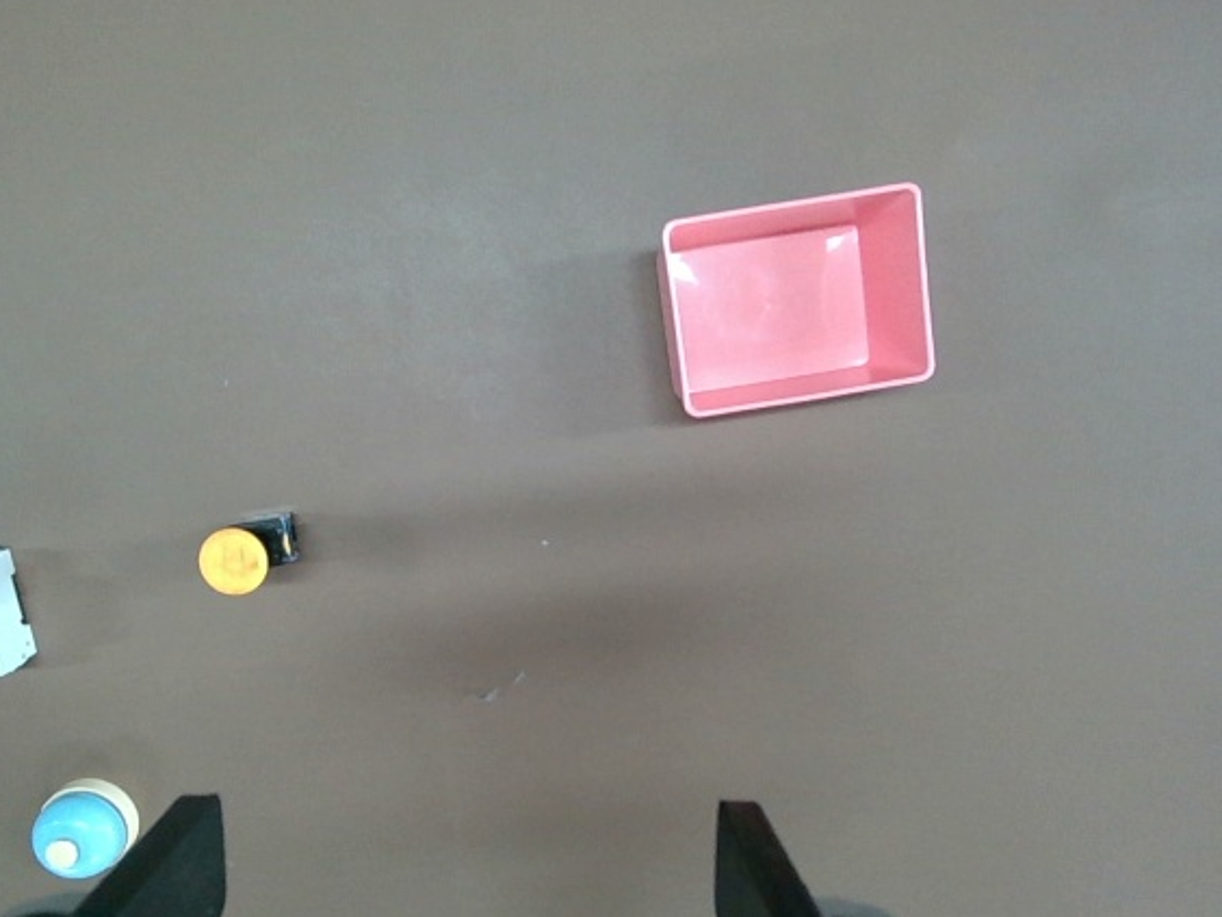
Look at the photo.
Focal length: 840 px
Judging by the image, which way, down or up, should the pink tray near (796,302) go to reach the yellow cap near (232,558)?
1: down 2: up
1: down
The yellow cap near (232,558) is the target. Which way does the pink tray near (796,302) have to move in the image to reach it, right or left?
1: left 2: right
1: left
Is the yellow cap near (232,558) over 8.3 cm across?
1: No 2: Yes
1: No
